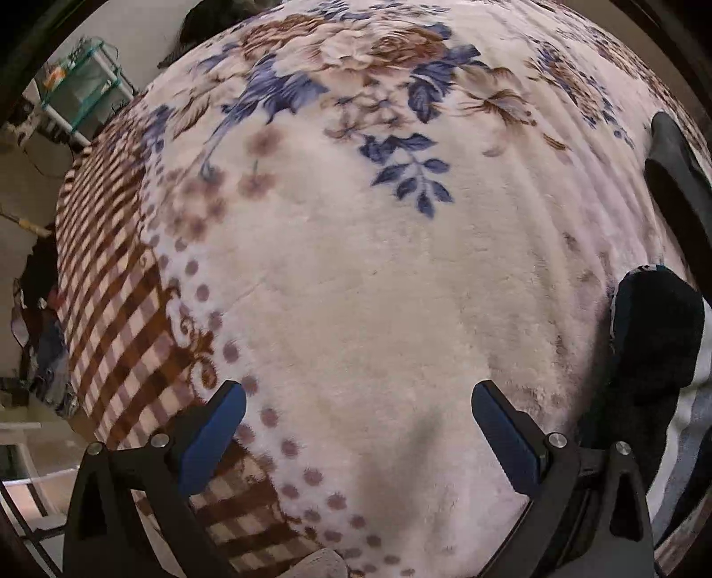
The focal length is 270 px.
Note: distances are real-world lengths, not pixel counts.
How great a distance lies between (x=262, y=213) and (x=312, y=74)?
0.150 meters

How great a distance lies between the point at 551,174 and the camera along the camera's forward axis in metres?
0.155

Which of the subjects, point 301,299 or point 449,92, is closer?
point 301,299

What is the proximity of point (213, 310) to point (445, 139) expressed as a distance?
191 millimetres

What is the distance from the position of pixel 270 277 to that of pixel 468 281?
0.110 m

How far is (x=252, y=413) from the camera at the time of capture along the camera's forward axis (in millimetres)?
131

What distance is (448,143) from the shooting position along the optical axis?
0.529 feet

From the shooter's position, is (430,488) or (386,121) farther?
(386,121)

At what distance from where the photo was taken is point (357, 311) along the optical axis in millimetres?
142

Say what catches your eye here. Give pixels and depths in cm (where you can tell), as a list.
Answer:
- green-framed rack (85, 85)
- dark folded garment (654, 338)
- floral fleece blanket (356, 289): 14.4 cm

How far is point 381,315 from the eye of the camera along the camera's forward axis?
0.462ft

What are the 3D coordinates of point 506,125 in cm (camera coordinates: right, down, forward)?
(12.3, -14.4, 16.5)

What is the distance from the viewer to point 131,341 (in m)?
0.143

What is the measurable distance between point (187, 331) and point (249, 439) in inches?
2.92

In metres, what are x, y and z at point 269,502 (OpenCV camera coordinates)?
(-0.050, 0.116, 0.120)

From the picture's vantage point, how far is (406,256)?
0.147 meters

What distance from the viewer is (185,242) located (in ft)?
0.504
